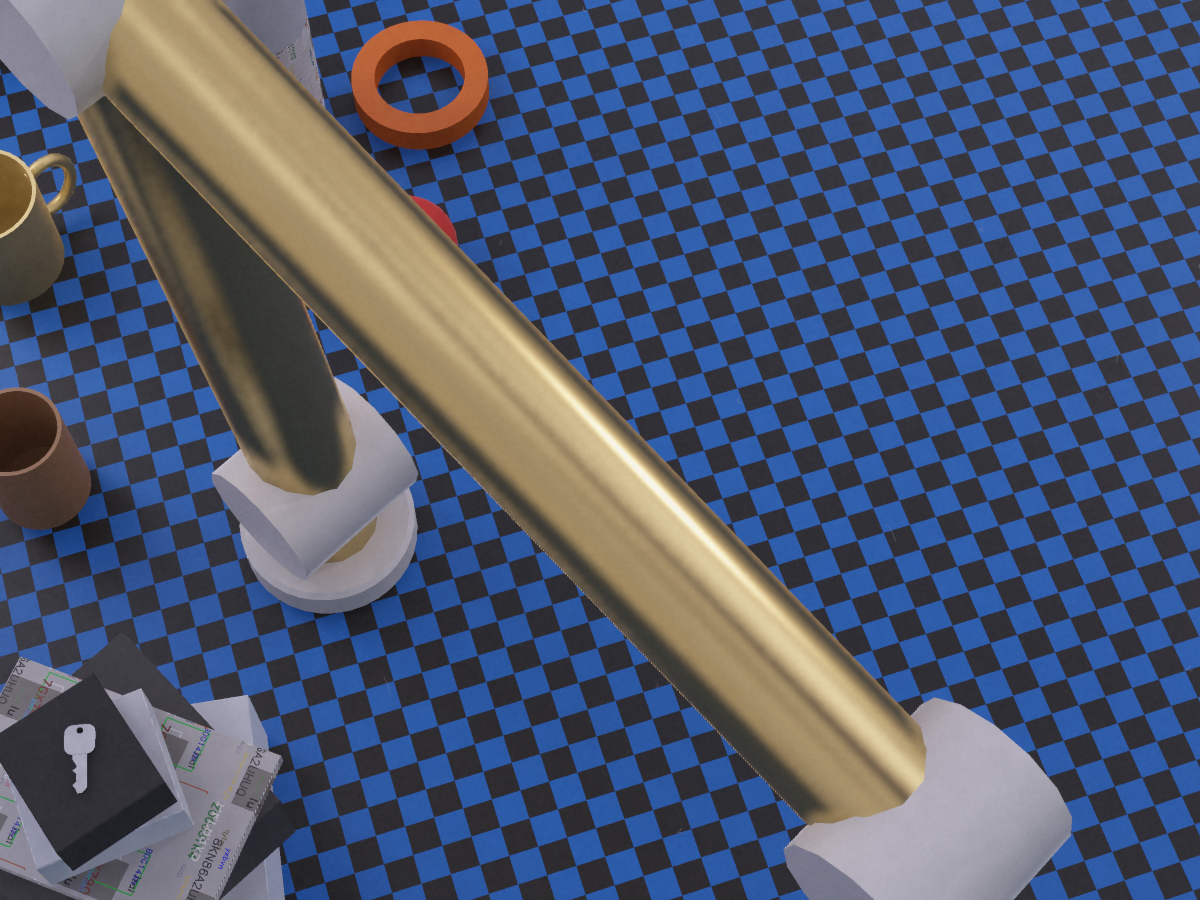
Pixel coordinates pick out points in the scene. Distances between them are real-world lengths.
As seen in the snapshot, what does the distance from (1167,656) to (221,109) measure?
857 mm

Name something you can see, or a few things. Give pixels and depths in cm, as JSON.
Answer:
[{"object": "box", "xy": [111, 774], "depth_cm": 119.0}, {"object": "key", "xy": [80, 751], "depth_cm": 119.3}]

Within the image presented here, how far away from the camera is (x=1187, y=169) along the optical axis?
5.551 feet

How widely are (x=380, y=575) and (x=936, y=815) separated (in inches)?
23.95

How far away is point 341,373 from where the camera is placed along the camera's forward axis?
5.262 feet

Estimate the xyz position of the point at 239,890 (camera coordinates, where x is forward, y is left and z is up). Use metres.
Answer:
(1.332, 0.237, -0.290)

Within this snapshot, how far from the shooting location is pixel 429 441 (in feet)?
5.180

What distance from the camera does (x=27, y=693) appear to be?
1.296 metres

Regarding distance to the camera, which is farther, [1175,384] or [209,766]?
[1175,384]

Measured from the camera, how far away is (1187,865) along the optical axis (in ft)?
4.724

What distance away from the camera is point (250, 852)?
4.290ft

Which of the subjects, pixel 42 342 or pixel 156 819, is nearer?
pixel 156 819

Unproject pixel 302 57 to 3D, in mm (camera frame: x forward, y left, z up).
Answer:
(1583, 232, 307)

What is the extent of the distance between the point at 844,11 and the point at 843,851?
0.969m

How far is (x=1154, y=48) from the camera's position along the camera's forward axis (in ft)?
5.724

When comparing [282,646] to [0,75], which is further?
[0,75]

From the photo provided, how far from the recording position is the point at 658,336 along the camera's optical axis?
1620 mm

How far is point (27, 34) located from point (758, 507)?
2.425 ft
